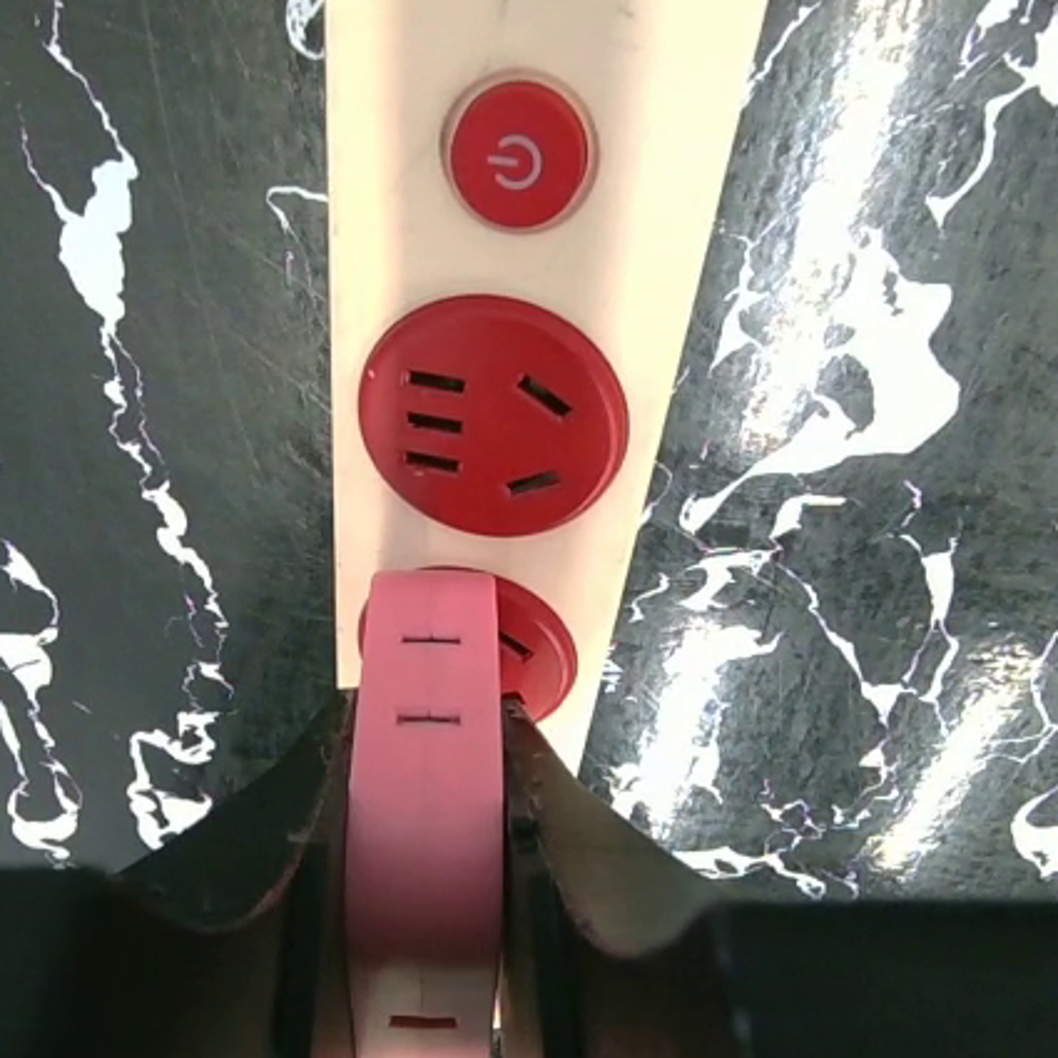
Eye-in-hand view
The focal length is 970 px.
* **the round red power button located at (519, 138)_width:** 1.6cm
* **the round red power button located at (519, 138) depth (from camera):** 10.4cm
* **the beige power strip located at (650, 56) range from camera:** 9.9cm
